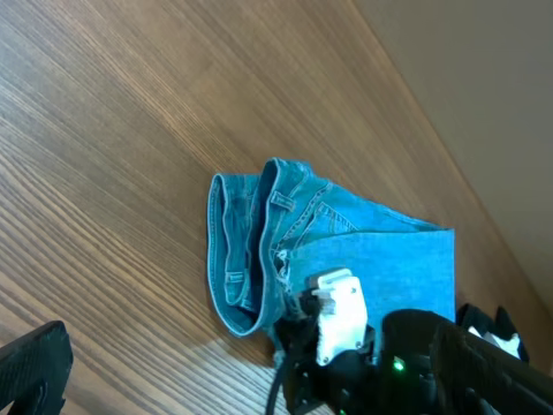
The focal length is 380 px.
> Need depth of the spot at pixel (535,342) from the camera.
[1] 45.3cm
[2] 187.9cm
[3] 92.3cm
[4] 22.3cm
[3] 92.3cm
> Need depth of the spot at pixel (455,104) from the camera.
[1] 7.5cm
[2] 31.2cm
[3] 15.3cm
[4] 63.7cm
[4] 63.7cm
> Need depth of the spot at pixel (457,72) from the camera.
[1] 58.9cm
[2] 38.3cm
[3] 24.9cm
[1] 58.9cm
